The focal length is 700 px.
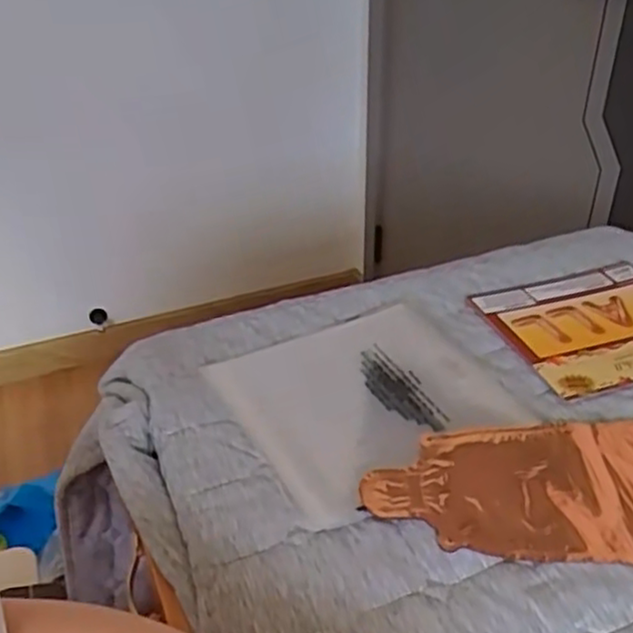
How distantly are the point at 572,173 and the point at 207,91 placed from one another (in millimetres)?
1067

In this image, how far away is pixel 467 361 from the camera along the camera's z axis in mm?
604

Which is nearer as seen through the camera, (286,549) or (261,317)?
(286,549)

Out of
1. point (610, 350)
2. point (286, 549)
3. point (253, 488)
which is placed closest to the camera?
point (286, 549)

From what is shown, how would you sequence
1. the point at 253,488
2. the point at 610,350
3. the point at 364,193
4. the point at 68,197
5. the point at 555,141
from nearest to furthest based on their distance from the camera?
the point at 253,488 → the point at 610,350 → the point at 68,197 → the point at 555,141 → the point at 364,193

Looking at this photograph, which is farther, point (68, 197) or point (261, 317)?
point (68, 197)

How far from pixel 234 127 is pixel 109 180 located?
30.8 centimetres

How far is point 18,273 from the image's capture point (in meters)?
1.625

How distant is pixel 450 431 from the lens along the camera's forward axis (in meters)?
0.521

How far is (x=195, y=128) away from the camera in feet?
3.776

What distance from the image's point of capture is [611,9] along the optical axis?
1065mm

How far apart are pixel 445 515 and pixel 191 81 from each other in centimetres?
72.9

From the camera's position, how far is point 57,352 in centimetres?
167.6

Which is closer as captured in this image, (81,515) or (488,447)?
(488,447)

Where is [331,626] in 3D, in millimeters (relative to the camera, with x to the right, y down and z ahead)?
(9, 179, 400)

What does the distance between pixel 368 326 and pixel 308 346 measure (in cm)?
6.1

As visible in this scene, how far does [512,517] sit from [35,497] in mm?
1047

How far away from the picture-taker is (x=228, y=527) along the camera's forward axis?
0.457 meters

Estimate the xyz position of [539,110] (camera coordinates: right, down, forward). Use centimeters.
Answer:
(51.3, -47.2, 161.5)

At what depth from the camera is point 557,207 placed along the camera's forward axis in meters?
1.810

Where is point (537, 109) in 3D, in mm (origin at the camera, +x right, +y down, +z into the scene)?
(506, -473, 1613)

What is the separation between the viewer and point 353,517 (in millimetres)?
461
